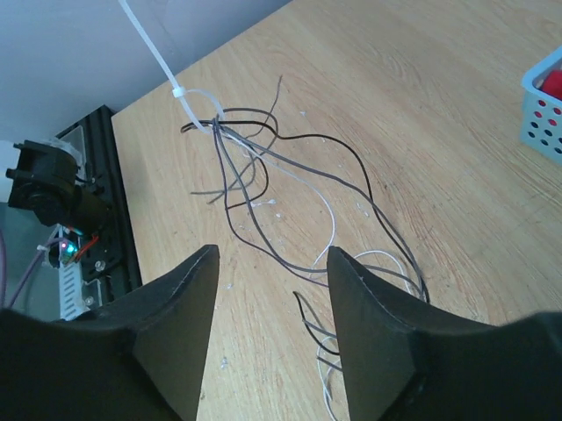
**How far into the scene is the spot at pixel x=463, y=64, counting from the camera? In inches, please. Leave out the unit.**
17.9

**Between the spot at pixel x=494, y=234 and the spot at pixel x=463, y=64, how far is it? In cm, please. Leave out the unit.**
24.9

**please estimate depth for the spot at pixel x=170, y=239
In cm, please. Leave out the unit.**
48.9

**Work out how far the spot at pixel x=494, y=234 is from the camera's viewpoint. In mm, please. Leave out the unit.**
342

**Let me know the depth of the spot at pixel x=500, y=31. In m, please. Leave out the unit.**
0.459

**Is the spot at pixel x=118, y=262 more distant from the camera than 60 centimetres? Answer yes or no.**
no

